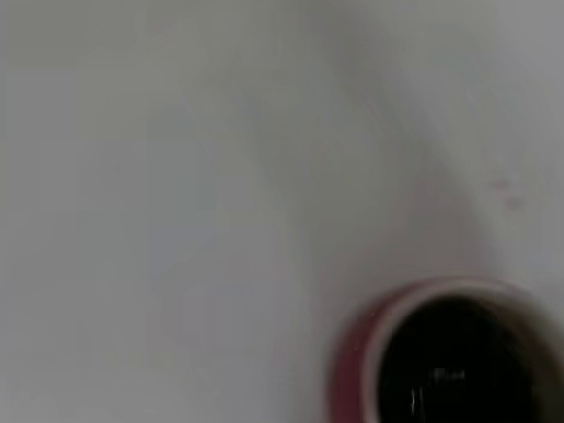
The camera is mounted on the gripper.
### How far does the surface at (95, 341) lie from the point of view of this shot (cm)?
29.4cm.

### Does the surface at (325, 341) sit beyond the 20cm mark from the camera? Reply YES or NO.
YES

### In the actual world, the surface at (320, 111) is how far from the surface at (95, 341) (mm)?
148mm or so.

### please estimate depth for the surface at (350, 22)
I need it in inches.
13.2in or so.

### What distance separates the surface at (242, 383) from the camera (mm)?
I'd estimate 292mm.

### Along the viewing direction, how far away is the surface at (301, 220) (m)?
0.310m or so.

